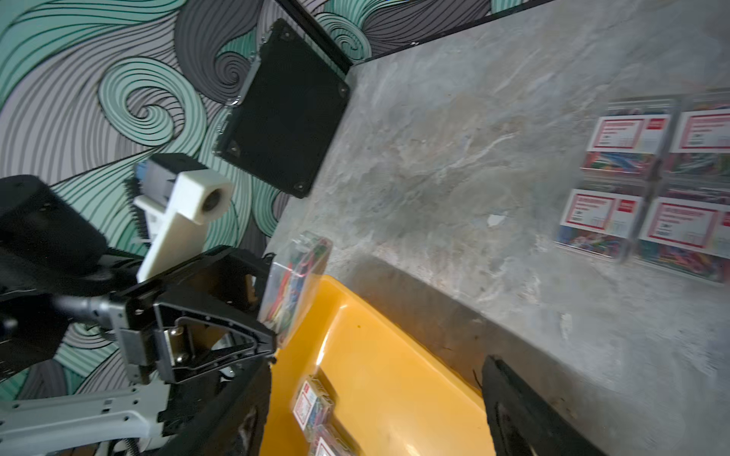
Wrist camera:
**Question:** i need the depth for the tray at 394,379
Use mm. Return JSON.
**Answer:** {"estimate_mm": 315}

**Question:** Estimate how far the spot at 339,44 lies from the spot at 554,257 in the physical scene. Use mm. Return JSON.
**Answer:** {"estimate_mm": 727}

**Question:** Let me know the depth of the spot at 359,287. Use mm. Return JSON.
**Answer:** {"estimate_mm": 417}

